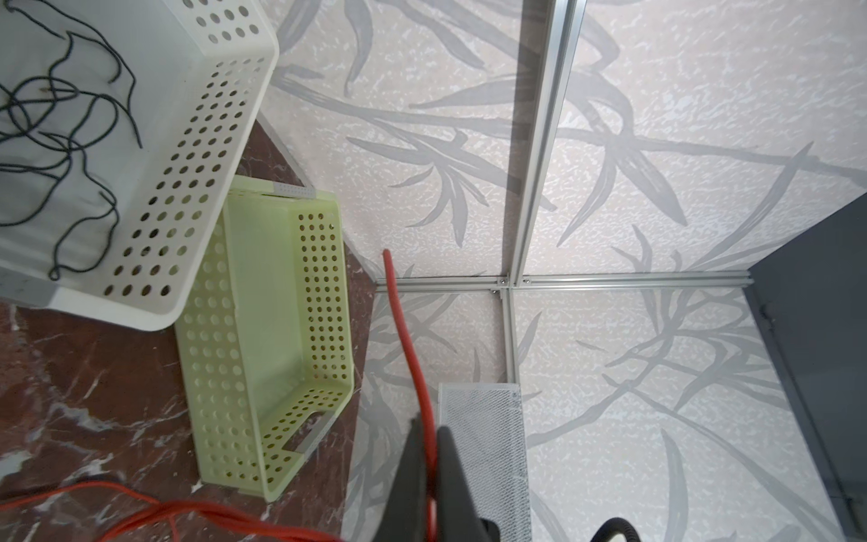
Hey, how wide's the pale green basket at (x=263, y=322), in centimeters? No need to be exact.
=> 22 centimeters
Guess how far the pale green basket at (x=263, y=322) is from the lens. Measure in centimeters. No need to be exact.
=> 40 centimeters
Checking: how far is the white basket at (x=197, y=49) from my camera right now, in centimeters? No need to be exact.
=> 31 centimeters
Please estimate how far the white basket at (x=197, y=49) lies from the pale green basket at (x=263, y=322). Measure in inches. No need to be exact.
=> 12 inches
